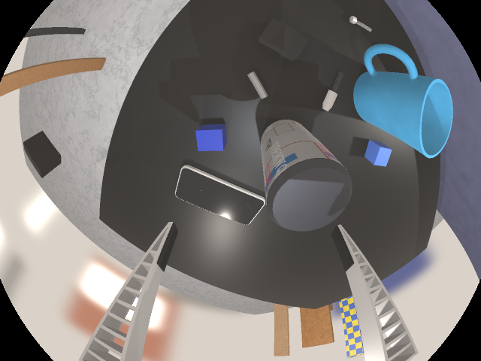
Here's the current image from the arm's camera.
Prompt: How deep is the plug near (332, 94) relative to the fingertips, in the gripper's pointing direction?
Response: 4.8 in ahead.

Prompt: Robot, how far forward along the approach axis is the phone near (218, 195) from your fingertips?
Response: About 5.2 in along the axis.

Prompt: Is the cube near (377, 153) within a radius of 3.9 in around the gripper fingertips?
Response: No

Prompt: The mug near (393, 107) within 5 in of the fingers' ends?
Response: No

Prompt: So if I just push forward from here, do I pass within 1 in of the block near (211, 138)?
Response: No

